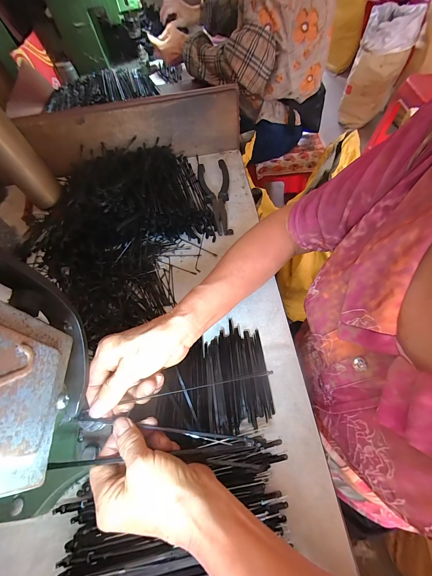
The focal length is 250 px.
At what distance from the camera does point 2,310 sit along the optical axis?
0.142 m

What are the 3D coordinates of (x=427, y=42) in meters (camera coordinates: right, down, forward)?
(1.121, -1.301, 1.212)

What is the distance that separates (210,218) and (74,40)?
67.1 centimetres

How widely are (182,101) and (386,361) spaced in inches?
20.14

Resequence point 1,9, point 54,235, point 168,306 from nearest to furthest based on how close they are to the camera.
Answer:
point 168,306 < point 54,235 < point 1,9

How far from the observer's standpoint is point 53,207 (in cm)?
47.3

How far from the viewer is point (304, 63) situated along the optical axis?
25.14 inches

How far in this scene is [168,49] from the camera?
659 millimetres

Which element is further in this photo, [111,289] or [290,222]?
[111,289]

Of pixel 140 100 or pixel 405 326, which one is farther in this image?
pixel 140 100

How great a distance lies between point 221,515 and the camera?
17.8cm

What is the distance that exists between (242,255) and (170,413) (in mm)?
198

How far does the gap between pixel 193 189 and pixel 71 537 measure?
1.584 ft

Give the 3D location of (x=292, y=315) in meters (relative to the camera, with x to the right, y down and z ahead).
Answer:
(0.338, 0.118, 1.072)

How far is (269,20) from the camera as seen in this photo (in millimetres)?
532

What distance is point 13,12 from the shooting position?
630mm

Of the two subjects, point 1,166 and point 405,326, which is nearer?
point 405,326

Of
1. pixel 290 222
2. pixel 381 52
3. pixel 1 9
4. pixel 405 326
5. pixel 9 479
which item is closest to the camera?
pixel 9 479

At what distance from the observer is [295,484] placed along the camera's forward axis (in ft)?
0.819

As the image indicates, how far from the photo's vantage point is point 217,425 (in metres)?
0.275

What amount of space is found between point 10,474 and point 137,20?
97.9 centimetres

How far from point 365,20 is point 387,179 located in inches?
102.34

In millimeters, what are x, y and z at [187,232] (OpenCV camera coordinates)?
(-47, -96, 421)
